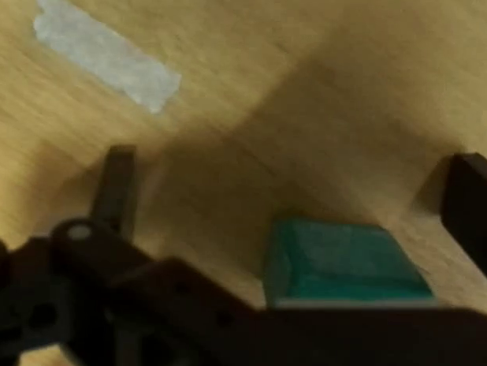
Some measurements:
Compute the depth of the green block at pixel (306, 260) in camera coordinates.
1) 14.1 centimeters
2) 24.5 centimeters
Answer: 1) 14.1 centimeters
